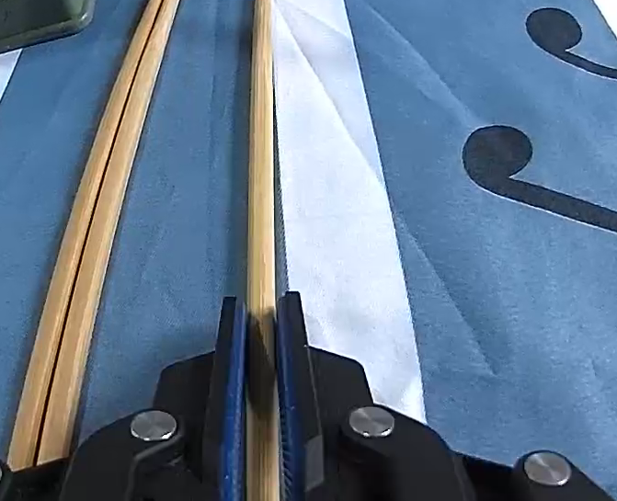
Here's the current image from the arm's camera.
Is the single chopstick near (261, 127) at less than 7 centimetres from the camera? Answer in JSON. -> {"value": false}
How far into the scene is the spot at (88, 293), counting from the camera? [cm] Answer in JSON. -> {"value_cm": 14}
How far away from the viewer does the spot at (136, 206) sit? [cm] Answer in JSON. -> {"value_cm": 15}
